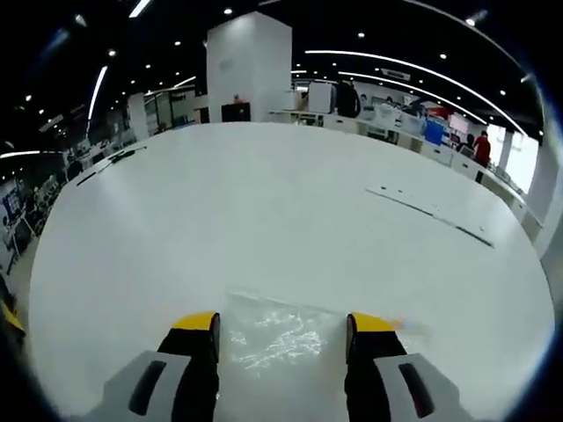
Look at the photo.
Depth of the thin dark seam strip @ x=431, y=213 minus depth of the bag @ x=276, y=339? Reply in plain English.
The thin dark seam strip @ x=431, y=213 sits 13.0 cm further back.
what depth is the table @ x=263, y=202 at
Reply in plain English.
Depth: 24.7 cm.
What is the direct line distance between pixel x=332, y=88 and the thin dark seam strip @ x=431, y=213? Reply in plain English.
It comes to 215.0 cm.
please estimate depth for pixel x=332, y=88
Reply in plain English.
Approximately 168.0 cm.
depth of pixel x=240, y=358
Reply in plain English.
Close to 9.6 cm.
